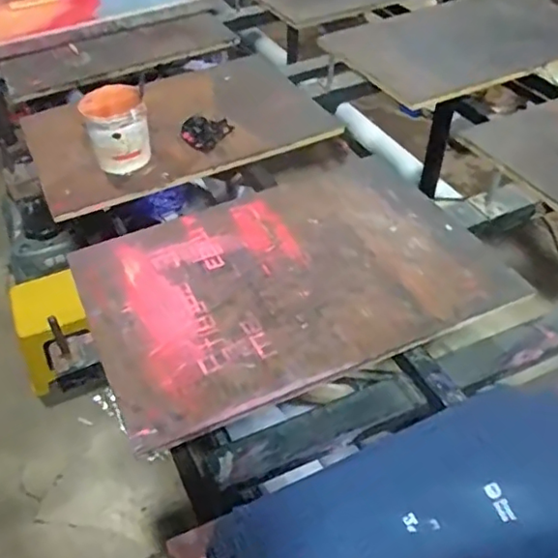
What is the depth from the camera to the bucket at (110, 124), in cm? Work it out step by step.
Edge pixels: (104, 85), (137, 171)
True size parallel to the image plane ≈ 17.6 cm
Size in the image = √((137 − 104)² + (171 − 85)²) = 92 px
Focal length ≈ 590 px
Depth = focal length × true size / size in the image = 590 × 17.6 / 92 = 112.9 cm
